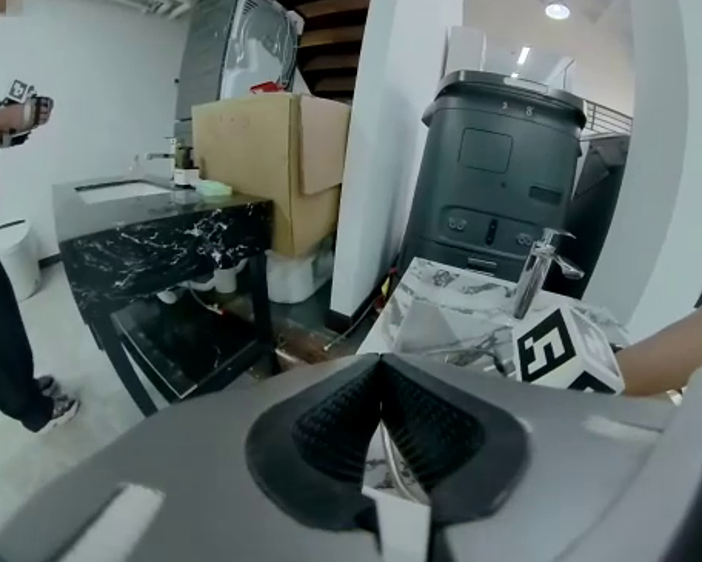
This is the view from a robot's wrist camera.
Estimate depth: the dark grey bin at pixel [504, 185].
Answer: 58.3 cm
depth from camera for the point at [311, 82]
Answer: 207.7 cm
Could you estimate how far the cardboard box at pixel [273, 154] is from the camera?
Answer: 55.4 cm
the white column at pixel [411, 56] vs the point at [496, 51], which is further away
Answer: The point at [496, 51]
